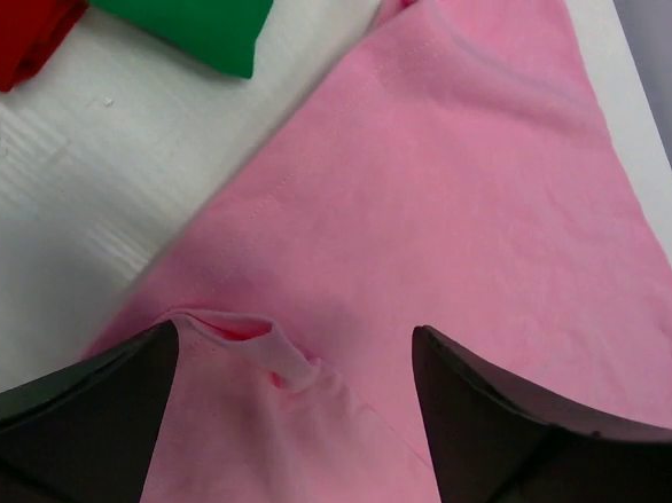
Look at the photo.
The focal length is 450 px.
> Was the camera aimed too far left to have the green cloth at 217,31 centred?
No
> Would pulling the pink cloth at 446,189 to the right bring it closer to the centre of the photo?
No
